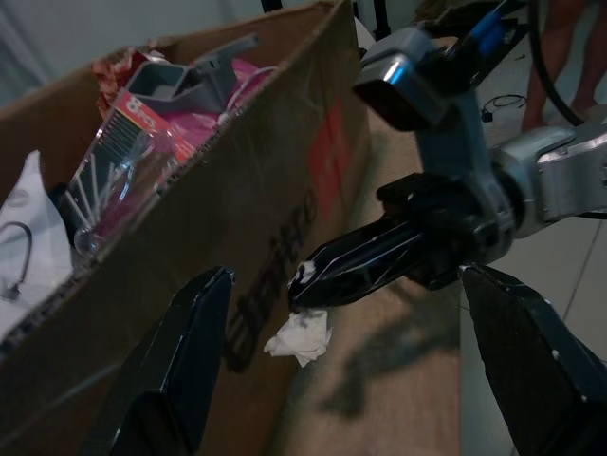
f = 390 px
Q: Which one's nearer, the tissue at pixel (301, 334) or the point at (211, 355)?
(1) the point at (211, 355)
(2) the tissue at pixel (301, 334)
A: (1) the point at (211, 355)
Q: How far apart are the point at (339, 428) and the tissue at pixel (301, 334) in real space, point to point?
(1) 8.5 centimetres
(2) 5.6 centimetres
(3) 2.5 centimetres
(4) 3.7 centimetres
A: (1) 8.5 centimetres
Q: Find the depth of the point at (11, 212).
(1) 27.4 centimetres
(2) 12.8 centimetres
A: (1) 27.4 centimetres
Q: how far the point at (367, 146) from the point at (417, 255)
(1) 24.4 centimetres
(2) 16.5 centimetres
A: (1) 24.4 centimetres
Q: Which one is closer to the lens, the point at (218, 104) or the point at (417, 255), in this image?
(1) the point at (417, 255)
(2) the point at (218, 104)
A: (1) the point at (417, 255)
Q: Tell me the distance from the viewpoint to the point at (367, 146).
(1) 7.1 centimetres
(2) 23.3 centimetres
(3) 42.2 centimetres
(4) 12.9 centimetres
A: (3) 42.2 centimetres
Q: Would the point at (136, 149) be farther from the viewpoint than the point at (339, 428)?
(1) Yes
(2) No
A: (1) Yes
